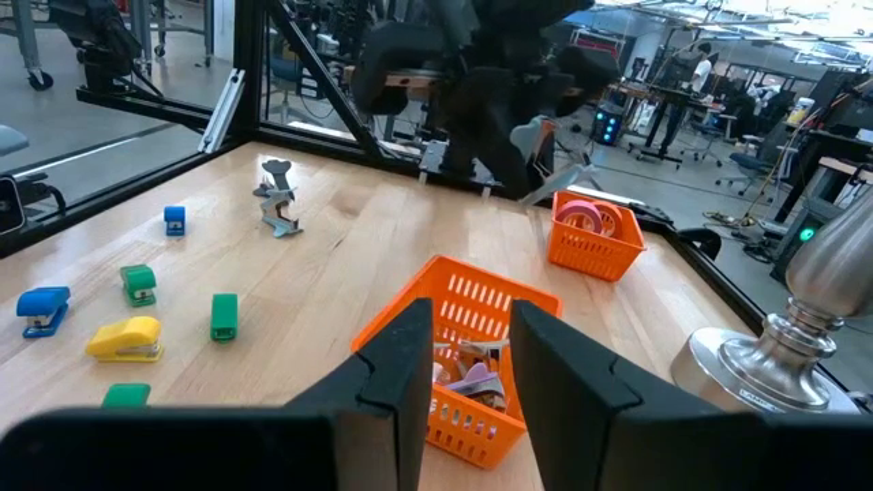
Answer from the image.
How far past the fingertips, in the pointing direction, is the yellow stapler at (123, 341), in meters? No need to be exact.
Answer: 0.14 meters
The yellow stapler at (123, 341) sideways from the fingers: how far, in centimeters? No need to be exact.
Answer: 20 centimeters left
